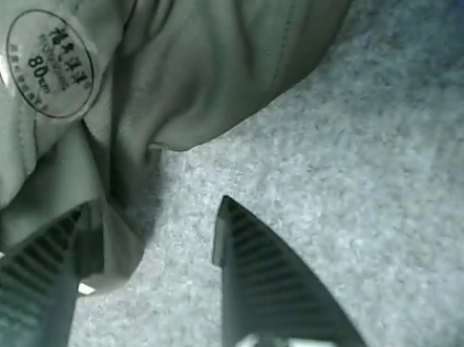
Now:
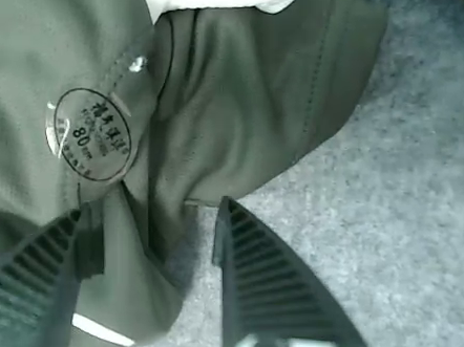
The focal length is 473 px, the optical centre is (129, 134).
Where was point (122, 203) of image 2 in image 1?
[82, 145]
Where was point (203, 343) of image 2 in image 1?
[162, 291]
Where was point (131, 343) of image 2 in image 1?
[90, 291]
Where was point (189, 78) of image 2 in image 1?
[158, 9]
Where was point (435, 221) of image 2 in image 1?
[400, 166]
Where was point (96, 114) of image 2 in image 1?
[54, 41]
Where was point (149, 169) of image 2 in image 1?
[112, 107]
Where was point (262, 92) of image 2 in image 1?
[236, 28]
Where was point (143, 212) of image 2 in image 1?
[105, 155]
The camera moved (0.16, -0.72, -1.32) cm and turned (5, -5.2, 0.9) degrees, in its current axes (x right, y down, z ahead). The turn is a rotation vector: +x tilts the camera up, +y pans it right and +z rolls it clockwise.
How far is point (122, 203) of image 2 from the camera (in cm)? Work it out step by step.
In image 1: (82, 145)
Lens distortion: small
Corrected for the turn = (82, 145) rotated by (-5, 5.2, -0.9) degrees = (125, 187)
Disparity in y = 187 - 203 = -16 px
Pixels from centre = 187 - 134 = 53 px
Depth = (focal length * move down - pixels from centre * move ahead) / disparity = (473 * (-0.72) - 53 * (-1.32)) / (-16) = (-340.56 - (-69.96)) / (-16) = -270.6 / (-16) = 16.9 cm
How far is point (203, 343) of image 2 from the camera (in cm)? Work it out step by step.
In image 1: (162, 291)
Lens distortion: small
Corrected for the turn = (162, 291) rotated by (-5, 5.2, -0.9) degrees = (210, 339)
Disparity in x = 210 - 203 = 7 px, too small to triangulate
Depth: about 20.7 cm
